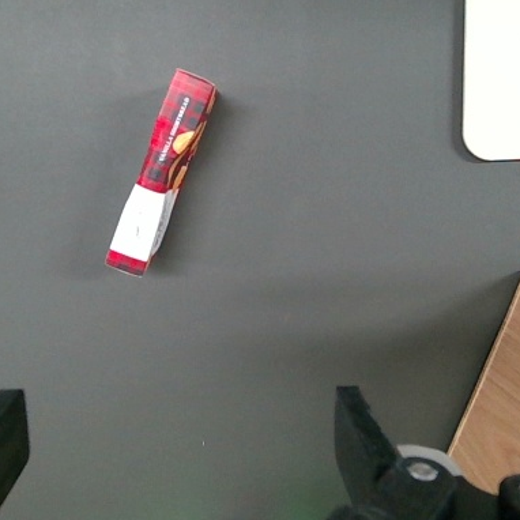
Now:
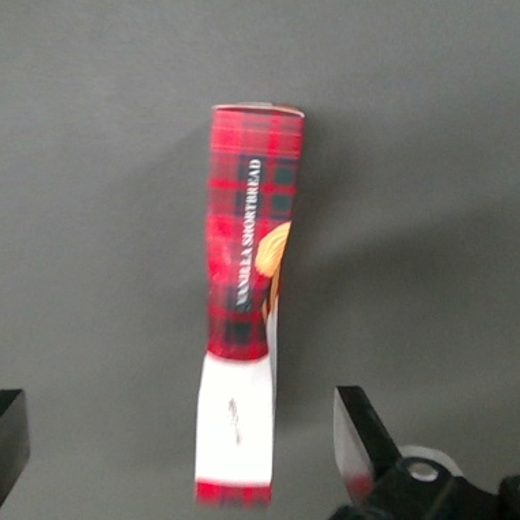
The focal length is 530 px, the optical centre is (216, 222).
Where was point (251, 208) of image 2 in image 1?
[178, 119]
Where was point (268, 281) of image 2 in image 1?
[177, 155]
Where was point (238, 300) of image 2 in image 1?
[160, 158]
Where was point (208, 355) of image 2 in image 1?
[136, 185]
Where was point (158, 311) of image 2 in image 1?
[110, 180]
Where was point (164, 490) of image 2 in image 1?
[77, 292]
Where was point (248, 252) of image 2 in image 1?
[171, 138]
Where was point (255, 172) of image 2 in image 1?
[185, 103]
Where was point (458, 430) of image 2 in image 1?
[255, 299]
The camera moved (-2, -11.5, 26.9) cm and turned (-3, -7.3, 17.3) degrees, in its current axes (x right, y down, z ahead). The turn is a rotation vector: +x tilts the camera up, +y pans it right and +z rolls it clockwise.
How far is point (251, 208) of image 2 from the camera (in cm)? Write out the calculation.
Match in image 1: (178, 119)
Lens distortion: small
With the camera's turn undone = (178, 119) rotated by (3, 7.3, -17.3) degrees = (211, 97)
Parallax in y = 97 − 208 = -111 px
Pixels from centre = 97 − 222 = -125 px
Depth = (focal length × move down − pixels from centre × move ahead) ÷ parallax = (530 × (-11.5) − (-125) × 26.9) ÷ (-111) = (-6095 − (-3362.5)) ÷ (-111) = -2732.5 ÷ (-111) = 24.6 cm
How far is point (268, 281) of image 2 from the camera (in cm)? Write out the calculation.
Match in image 1: (177, 155)
Lens distortion: small
With the camera's turn undone = (177, 155) rotated by (3, 7.3, -17.3) degrees = (221, 132)
Parallax in y = 132 − 281 = -149 px
Pixels from centre = 132 − 222 = -90 px
Depth = (focal length × move down − pixels from centre × move ahead) ÷ parallax = (530 × (-11.5) − (-90) × 26.9) ÷ (-149) = (-6095 − (-2421)) ÷ (-149) = -3674 ÷ (-149) = 24.7 cm
